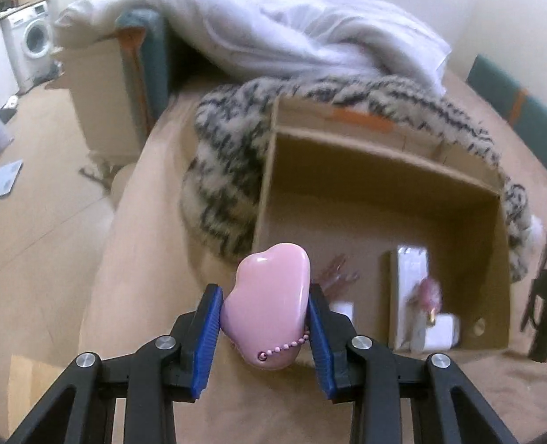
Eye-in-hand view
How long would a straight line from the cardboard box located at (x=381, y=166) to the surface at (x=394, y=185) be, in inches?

1.6 in

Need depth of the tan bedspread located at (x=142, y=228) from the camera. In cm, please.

31.9 cm

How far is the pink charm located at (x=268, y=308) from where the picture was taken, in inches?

4.1 in

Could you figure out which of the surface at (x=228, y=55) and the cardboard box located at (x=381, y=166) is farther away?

The surface at (x=228, y=55)

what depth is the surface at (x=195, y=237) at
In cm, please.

31.8 cm

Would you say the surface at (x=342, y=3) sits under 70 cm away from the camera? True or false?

False

